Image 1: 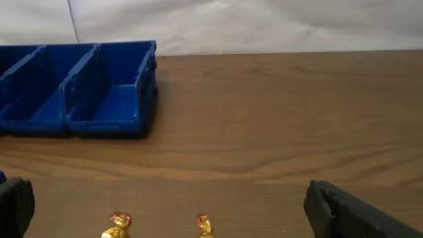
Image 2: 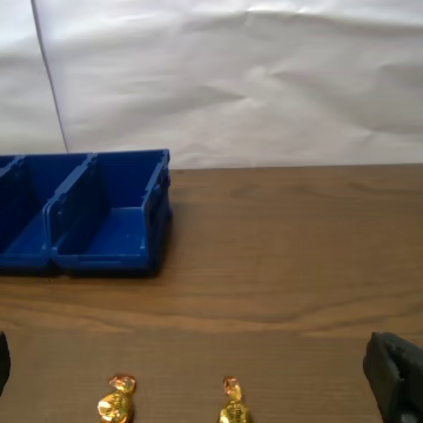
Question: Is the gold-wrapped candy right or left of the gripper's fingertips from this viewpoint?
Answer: Left.

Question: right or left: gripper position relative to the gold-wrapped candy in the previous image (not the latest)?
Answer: Right.

